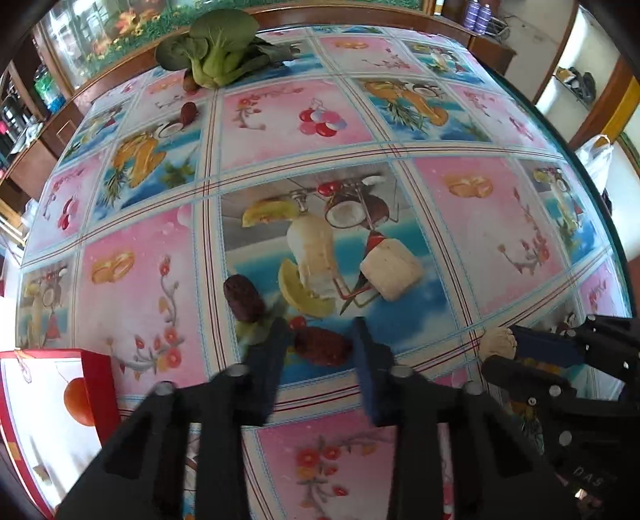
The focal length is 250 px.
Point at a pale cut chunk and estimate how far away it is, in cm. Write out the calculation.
Pixel: (390, 270)
Edges: (374, 248), (409, 288)
Apparent size = √((409 − 374)² + (288 − 248)²) = 53 px
True size ≈ 2.6 cm
Distance = focal length × true size ÷ apparent size = 250 × 2.6 ÷ 53 = 12.3 cm
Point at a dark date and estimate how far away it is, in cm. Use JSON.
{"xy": [242, 298], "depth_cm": 12.0}
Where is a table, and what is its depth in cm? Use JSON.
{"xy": [440, 208], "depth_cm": 15.4}
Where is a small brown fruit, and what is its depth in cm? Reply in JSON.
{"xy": [188, 113], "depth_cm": 19.1}
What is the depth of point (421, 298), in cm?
13.2
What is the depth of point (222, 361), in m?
0.120
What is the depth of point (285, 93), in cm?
20.9
